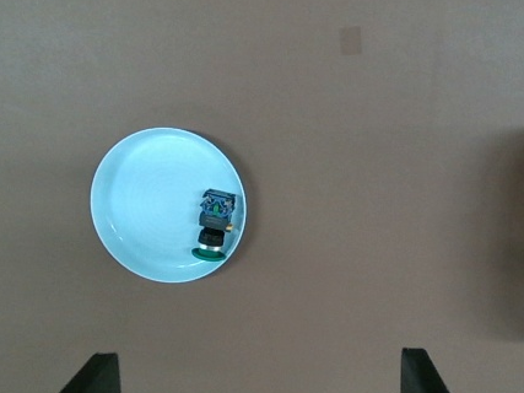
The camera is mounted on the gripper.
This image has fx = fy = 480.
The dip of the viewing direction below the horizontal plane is 76°.
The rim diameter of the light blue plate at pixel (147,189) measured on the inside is 6.8 inches.
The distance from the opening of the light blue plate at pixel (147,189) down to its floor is 0.6 inches.
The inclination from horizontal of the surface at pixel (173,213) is 0°.
